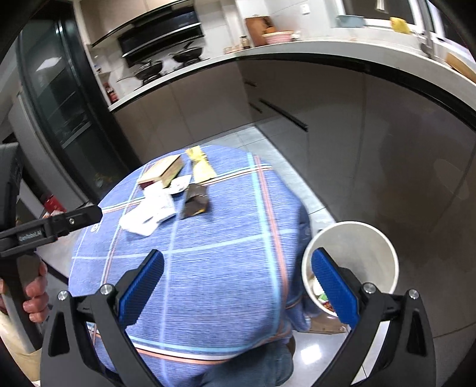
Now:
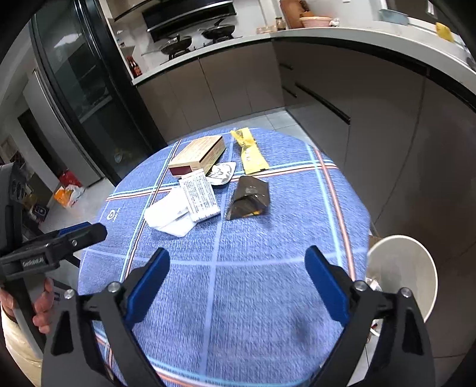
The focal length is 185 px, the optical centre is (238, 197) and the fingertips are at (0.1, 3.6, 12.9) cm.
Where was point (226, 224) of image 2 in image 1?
[180, 222]
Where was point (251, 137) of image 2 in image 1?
[200, 153]
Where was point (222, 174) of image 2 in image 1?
[179, 185]
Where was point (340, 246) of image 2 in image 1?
[268, 229]
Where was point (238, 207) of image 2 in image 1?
[187, 208]
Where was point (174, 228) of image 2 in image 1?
[143, 229]
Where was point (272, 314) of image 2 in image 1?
[212, 286]
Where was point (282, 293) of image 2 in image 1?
[219, 269]
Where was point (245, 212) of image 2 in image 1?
[193, 211]
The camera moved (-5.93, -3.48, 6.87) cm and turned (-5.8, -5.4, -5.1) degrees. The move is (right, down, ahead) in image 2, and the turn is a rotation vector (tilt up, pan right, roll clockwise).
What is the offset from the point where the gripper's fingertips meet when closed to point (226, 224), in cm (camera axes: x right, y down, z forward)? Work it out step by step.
In image 1: (180, 222)
Lens distortion: too large to triangulate
Depth by eye: about 26.4 cm
Right of the camera = (x - centre x) * depth / focal length = (226 - 238) * 26.4 / 185 = -1.7 cm
Down from the camera = (y - centre y) * depth / focal length = (224 - 197) * 26.4 / 185 = 3.9 cm
From the fingertips = (right, down, depth) - fingertips = (-1.7, 3.9, 26.4) - (0.1, 3.6, 12.9) = (-1.8, 0.3, 13.5) cm
If I closed now, would that point be between the fingertips? no
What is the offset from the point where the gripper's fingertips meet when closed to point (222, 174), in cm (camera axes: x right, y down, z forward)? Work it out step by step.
In image 1: (179, 185)
Lens distortion: too large to triangulate
Depth by eye: about 32.5 cm
Right of the camera: about -3.0 cm
Down from the camera: about -4.1 cm
From the fingertips = (right, down, depth) - fingertips = (-3.0, -4.1, 32.5) - (0.1, 3.6, 12.9) = (-3.1, -7.7, 19.6) cm
If I closed now, would that point be between the fingertips? no
